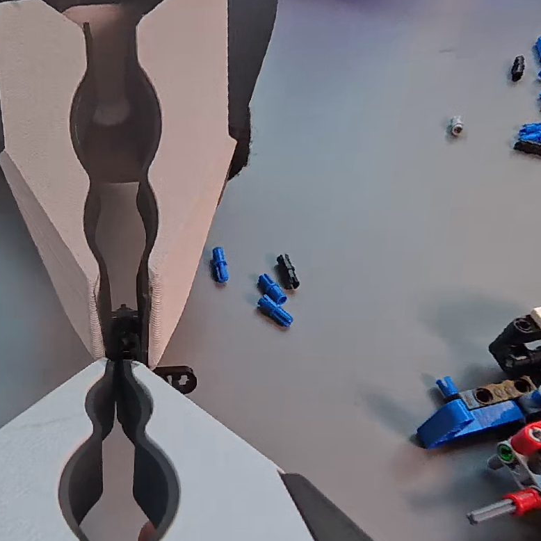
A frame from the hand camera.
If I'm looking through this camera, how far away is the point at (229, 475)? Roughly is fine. It's 4 inches away.
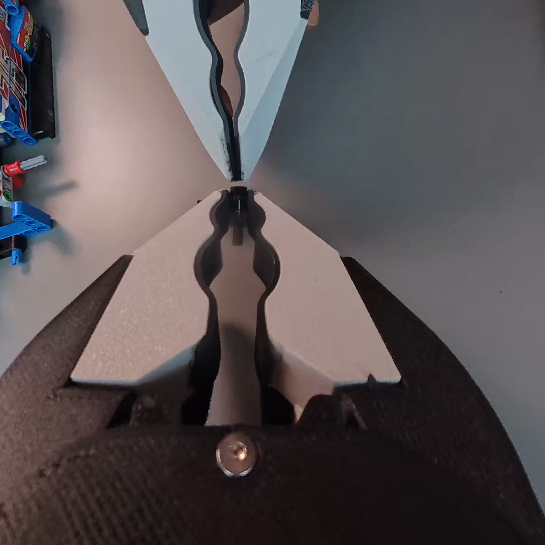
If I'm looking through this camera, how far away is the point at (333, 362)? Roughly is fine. It's 3 inches away.
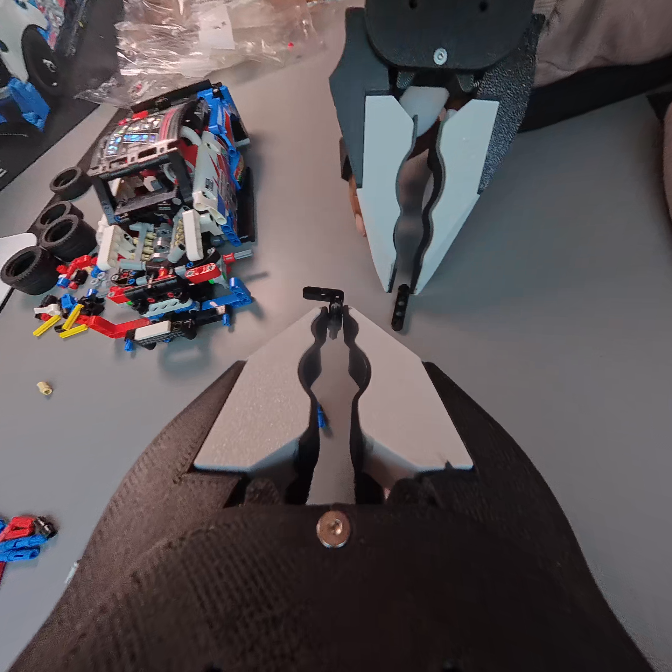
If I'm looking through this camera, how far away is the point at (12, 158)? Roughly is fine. It's 15 inches away.
